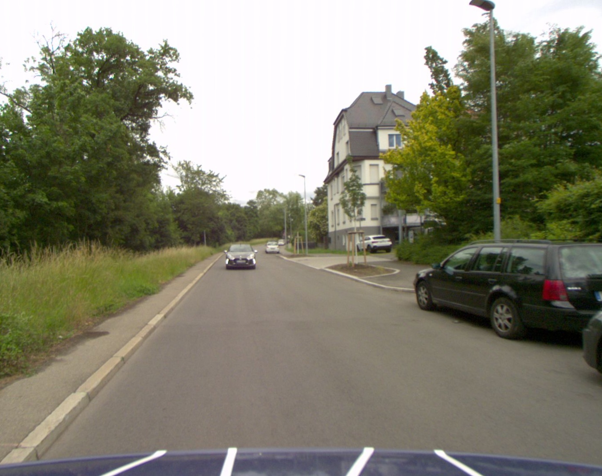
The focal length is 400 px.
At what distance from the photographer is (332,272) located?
1933 centimetres

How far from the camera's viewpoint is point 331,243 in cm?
5356

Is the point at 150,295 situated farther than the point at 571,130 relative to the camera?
No

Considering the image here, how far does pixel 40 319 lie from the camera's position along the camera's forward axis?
6.10 metres

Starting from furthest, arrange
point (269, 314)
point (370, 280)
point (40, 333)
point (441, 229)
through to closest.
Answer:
point (441, 229)
point (370, 280)
point (269, 314)
point (40, 333)

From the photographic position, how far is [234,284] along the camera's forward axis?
14917mm

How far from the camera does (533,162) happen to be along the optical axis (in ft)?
54.6

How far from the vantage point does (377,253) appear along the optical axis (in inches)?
1353

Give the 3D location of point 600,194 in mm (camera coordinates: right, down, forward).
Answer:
(6664, -969, 10533)

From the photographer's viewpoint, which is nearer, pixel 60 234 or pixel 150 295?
pixel 150 295

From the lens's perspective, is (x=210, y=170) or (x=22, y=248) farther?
(x=210, y=170)

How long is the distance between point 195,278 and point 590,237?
13.2 metres

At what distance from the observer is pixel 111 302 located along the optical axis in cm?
875

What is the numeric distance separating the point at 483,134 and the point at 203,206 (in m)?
42.8

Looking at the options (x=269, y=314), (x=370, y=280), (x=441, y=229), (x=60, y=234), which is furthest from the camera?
(x=441, y=229)

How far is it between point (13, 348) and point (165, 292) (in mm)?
8169

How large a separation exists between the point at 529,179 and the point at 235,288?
38.0 feet

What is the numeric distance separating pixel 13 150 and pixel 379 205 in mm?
31312

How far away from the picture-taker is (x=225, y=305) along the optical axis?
10.2 metres

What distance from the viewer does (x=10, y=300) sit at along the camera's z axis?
6.81 metres

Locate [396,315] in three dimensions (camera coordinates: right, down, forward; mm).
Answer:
(1922, 1635, 8910)

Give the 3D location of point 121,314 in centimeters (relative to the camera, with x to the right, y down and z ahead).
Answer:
(-410, 173, 856)

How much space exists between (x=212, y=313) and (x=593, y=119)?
16391mm
